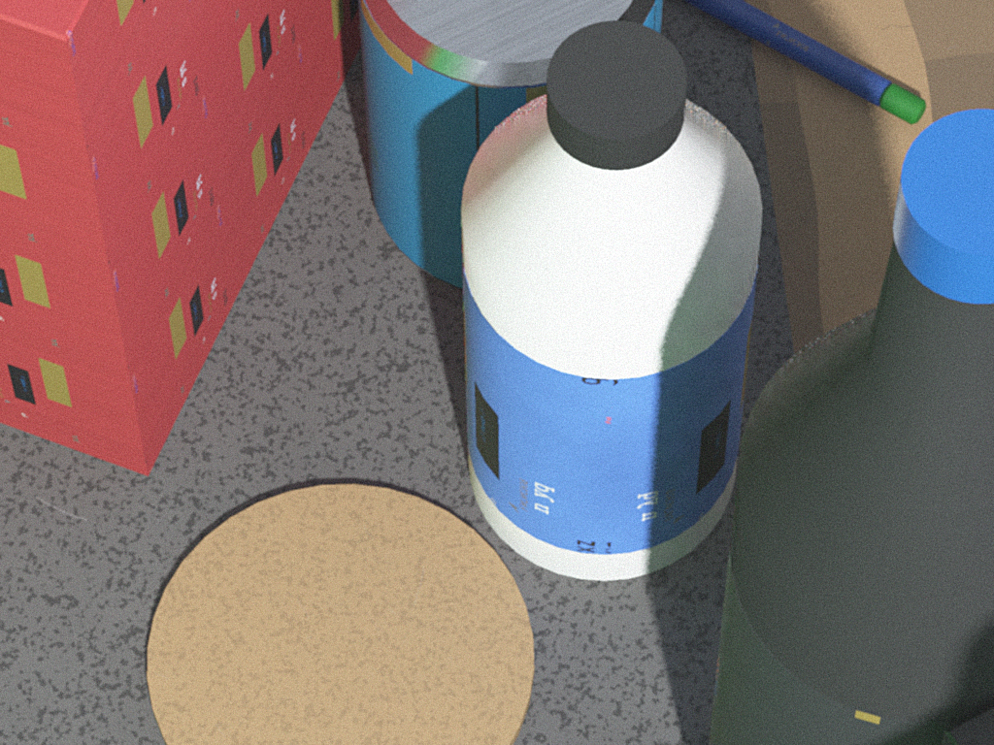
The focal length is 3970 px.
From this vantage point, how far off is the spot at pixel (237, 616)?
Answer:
98.3 cm.
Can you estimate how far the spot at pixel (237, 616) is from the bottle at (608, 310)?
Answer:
15.7 cm.
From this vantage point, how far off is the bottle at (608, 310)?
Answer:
87.7 cm.
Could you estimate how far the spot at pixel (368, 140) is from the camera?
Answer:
101.5 cm.
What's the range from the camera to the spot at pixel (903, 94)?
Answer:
104.9 cm.
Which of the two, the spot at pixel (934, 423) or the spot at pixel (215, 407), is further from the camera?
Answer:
The spot at pixel (215, 407).
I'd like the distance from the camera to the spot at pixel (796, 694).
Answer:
82.1 cm.
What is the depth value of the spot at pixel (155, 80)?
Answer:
89.6 cm.
